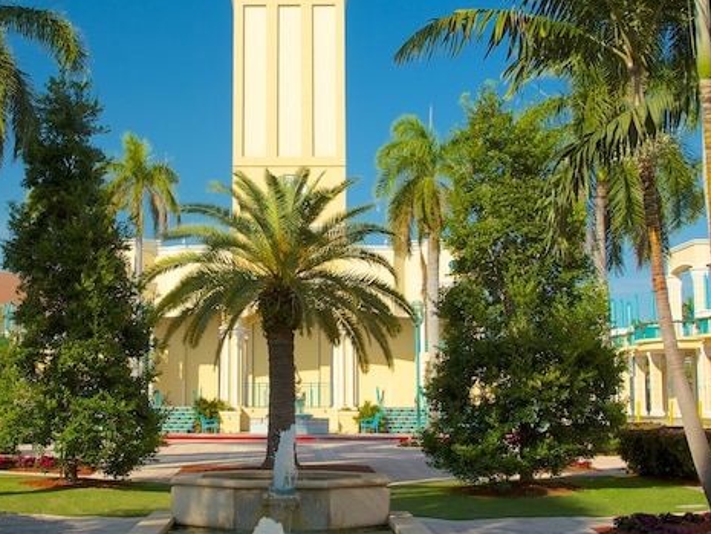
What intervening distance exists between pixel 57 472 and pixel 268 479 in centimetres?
1034

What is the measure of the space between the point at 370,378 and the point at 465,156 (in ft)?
92.5

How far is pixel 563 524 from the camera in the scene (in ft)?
51.8

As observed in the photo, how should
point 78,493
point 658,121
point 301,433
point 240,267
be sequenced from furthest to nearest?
point 301,433, point 240,267, point 78,493, point 658,121

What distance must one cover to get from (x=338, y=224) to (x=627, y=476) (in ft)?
27.4

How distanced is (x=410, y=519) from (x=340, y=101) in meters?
38.6

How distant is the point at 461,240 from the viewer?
69.7ft

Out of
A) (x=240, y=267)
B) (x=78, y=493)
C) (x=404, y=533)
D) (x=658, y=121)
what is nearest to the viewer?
(x=404, y=533)

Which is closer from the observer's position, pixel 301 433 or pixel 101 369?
pixel 101 369

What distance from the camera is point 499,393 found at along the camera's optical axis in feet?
64.6

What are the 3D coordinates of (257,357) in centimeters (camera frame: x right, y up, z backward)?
(-449, -412, -4869)

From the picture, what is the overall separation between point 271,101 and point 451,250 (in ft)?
97.0

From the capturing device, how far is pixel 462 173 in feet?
71.3

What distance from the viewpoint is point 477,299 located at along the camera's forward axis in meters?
20.4

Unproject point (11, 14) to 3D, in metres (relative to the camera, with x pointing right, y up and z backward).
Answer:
(-8.35, 6.13, -25.43)

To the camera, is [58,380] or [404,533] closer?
[404,533]

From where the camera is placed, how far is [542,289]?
21.0 m

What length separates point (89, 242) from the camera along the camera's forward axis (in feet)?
63.9

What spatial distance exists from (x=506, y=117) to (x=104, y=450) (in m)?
10.1

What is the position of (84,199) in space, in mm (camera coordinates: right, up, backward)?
(-5068, 1261, -19709)

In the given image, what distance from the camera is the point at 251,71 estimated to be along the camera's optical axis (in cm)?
4944

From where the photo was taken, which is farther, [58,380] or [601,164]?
[58,380]

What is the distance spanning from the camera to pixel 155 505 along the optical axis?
17.9 m
